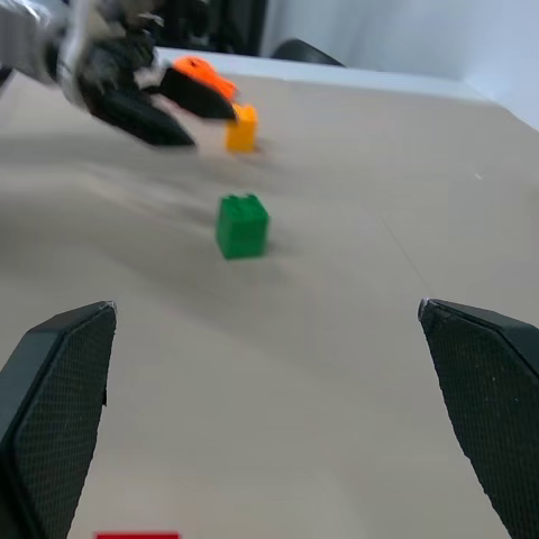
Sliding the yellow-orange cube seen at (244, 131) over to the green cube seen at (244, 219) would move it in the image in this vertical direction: down.
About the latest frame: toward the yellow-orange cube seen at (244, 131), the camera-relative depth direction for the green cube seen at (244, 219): farther
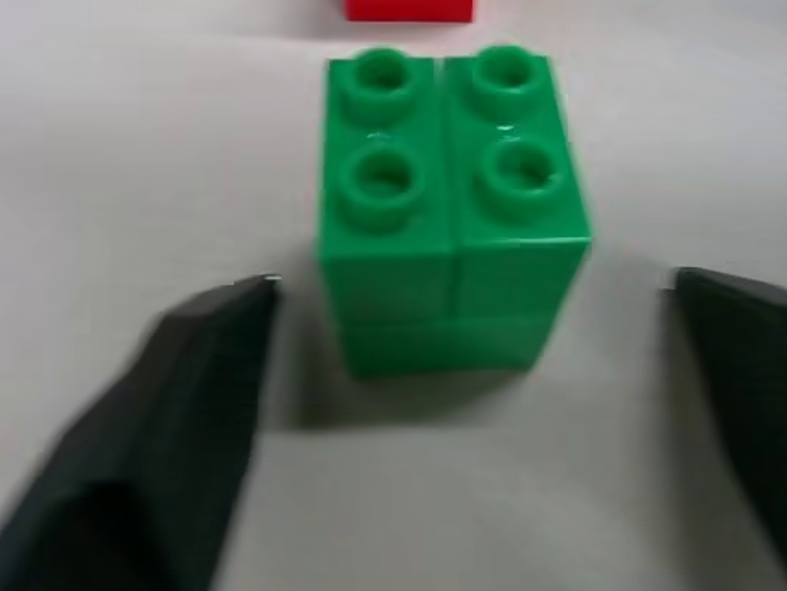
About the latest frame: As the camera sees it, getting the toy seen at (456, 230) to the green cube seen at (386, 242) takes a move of 8 millimeters to the left, 1 millimeter down and 1 millimeter back.
